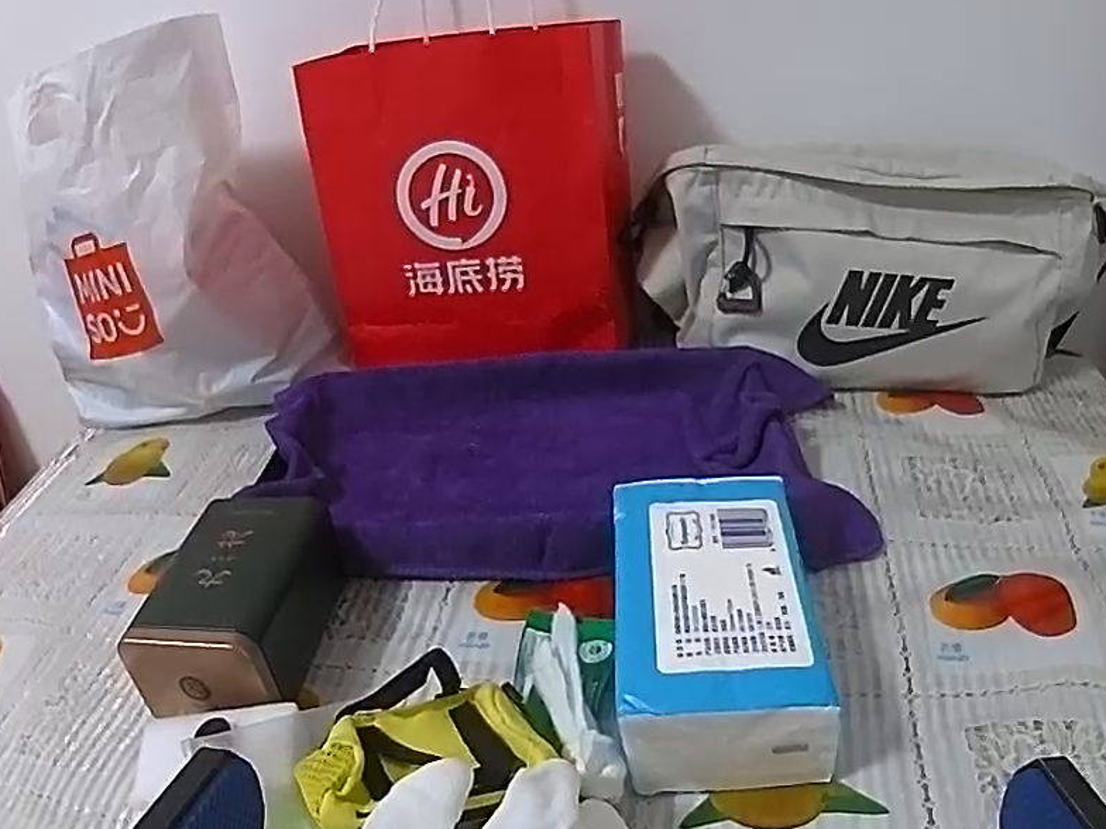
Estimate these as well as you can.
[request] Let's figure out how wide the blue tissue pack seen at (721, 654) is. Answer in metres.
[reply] around 0.087 metres
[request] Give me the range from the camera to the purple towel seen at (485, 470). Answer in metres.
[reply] around 0.575 metres
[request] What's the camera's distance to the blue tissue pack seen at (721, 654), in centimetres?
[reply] around 35.2 centimetres
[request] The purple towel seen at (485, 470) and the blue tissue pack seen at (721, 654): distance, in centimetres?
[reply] around 27.4 centimetres
